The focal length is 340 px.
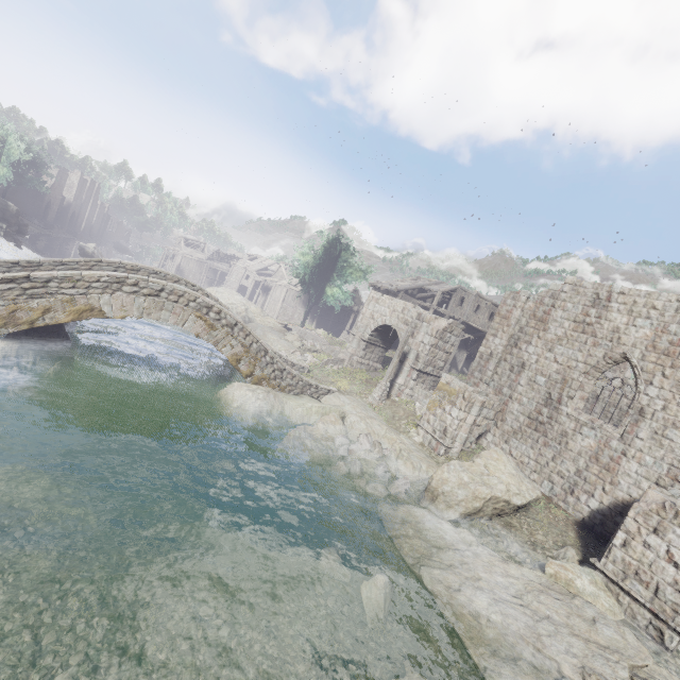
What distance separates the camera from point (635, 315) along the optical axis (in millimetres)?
14148

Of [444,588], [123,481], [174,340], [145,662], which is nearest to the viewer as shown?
[145,662]

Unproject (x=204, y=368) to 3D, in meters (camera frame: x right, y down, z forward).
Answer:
(-8.24, 1.71, 20.67)

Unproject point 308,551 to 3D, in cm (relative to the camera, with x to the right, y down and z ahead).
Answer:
(-88, 593, 951)

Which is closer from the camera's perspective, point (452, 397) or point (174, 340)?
point (452, 397)

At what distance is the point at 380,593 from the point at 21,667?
6.65m

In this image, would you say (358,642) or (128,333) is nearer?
(358,642)

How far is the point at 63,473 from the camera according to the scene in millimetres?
9164

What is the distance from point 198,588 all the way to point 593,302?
18.2 m

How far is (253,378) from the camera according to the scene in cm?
1758

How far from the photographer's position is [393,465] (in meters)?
15.0

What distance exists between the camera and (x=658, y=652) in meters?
9.02

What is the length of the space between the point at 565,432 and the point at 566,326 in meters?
4.94

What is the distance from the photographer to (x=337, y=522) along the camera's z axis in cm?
1102

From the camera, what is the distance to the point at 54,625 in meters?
5.92

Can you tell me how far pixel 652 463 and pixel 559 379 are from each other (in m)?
4.47

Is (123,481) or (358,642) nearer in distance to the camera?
(358,642)

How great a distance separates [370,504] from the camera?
1237 cm

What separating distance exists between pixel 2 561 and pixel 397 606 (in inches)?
340

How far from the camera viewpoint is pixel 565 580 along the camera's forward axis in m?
10.1

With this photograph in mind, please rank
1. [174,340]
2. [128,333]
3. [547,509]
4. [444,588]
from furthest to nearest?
[174,340], [128,333], [547,509], [444,588]

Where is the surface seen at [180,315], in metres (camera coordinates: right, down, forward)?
(-6.93, -1.08, 14.74)

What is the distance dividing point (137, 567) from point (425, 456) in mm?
12285
